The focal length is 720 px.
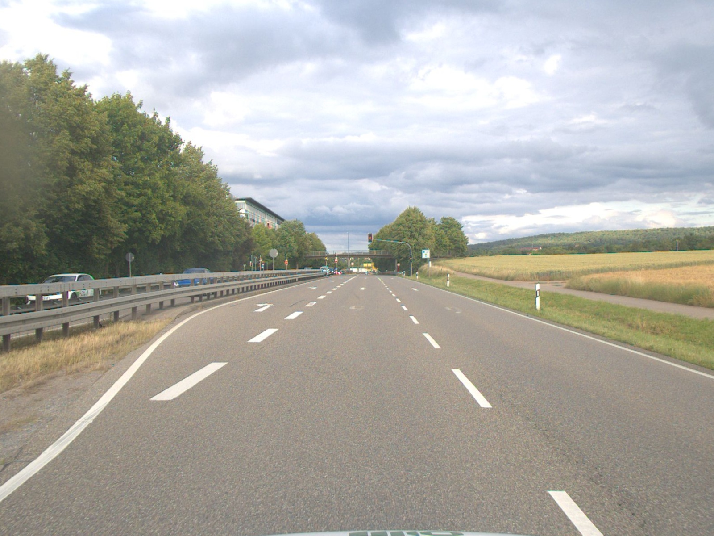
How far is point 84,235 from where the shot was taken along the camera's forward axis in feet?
145

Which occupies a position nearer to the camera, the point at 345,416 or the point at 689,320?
the point at 345,416

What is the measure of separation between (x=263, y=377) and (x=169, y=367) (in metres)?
1.84

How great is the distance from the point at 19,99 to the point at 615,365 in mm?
38662

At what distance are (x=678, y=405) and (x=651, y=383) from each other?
148cm

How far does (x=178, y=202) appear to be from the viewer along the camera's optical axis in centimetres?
6016

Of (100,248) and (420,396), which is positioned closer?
(420,396)

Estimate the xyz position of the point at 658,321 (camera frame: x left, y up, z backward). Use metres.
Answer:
(-10.35, -1.76, -24.59)

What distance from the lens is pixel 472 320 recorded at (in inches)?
821

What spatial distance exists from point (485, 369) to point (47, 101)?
3782 centimetres

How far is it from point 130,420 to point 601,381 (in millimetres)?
6070

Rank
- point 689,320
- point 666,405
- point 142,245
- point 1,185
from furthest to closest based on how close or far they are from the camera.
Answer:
point 142,245 > point 1,185 > point 689,320 > point 666,405

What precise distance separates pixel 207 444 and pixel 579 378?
19.0 ft

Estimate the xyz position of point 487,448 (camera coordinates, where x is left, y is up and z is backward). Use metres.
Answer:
(-1.11, -1.46, -6.10)

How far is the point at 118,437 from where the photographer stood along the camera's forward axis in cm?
640

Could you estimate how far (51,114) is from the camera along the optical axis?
39873mm

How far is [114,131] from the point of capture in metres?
52.2

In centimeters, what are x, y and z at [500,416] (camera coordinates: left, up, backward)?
(-149, -147, -745)

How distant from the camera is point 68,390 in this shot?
30.3ft

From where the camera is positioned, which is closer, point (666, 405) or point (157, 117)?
point (666, 405)

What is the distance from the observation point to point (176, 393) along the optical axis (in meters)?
8.56

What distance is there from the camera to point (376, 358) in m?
11.8

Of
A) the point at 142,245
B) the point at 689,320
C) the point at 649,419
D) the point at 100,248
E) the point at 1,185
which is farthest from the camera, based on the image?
the point at 142,245
